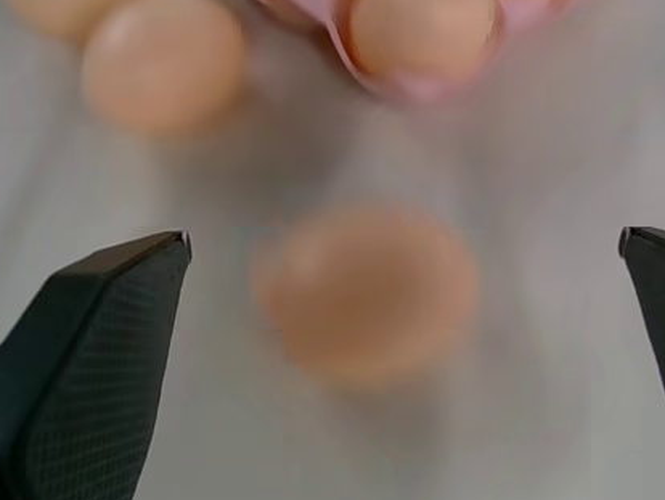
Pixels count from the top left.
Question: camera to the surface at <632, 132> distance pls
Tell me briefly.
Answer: Estimated at 193 mm.

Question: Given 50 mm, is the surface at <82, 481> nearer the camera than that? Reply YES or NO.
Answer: NO

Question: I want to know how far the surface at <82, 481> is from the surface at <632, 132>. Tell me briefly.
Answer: The distance is about 184 mm.

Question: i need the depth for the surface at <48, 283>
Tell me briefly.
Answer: 76 mm.

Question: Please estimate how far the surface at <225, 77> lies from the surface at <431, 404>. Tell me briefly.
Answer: approx 106 mm

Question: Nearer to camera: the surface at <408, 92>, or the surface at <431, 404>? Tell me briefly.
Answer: The surface at <431, 404> is in front.

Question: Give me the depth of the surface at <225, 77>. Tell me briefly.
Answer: 182 mm.

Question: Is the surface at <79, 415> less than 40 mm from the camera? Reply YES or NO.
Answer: NO

